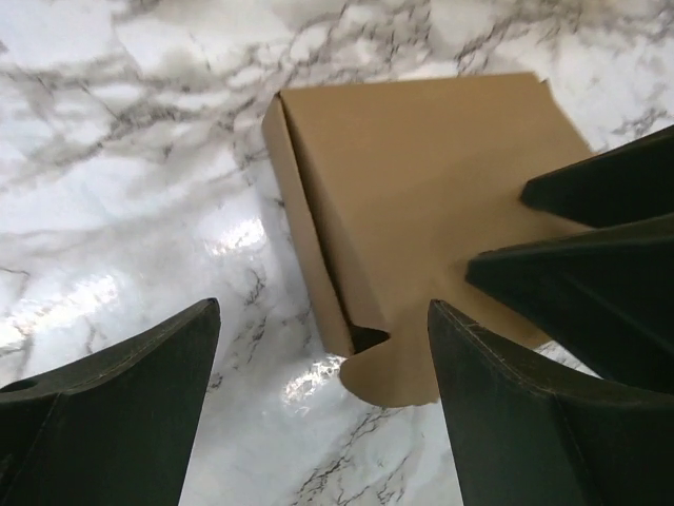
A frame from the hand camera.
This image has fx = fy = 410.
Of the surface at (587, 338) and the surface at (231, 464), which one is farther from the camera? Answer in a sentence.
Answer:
That would be the surface at (231, 464).
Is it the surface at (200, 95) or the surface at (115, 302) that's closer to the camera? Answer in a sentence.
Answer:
It's the surface at (115, 302).
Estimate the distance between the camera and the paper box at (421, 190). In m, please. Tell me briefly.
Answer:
Somewhere near 0.202 metres.
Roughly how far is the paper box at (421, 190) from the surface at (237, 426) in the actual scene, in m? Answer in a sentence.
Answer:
The distance is about 0.147 metres.
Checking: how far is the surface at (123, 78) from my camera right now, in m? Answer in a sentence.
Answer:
It's roughly 0.203 metres from the lens.
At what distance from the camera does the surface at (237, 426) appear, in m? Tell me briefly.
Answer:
About 0.203 metres.
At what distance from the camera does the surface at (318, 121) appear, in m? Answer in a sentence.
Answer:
The surface at (318, 121) sits about 0.200 metres away.
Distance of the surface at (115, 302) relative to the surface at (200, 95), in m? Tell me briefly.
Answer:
Estimated: 0.114 metres.
